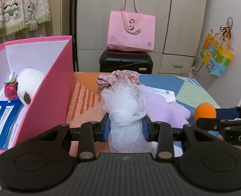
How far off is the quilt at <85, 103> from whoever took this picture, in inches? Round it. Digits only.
10

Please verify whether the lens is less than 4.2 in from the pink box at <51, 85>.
No.

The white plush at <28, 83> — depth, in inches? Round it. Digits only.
7

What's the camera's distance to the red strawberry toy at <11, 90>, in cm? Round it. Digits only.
21

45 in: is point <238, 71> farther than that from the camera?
No.

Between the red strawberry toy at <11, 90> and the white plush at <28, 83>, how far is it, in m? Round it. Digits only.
0.08

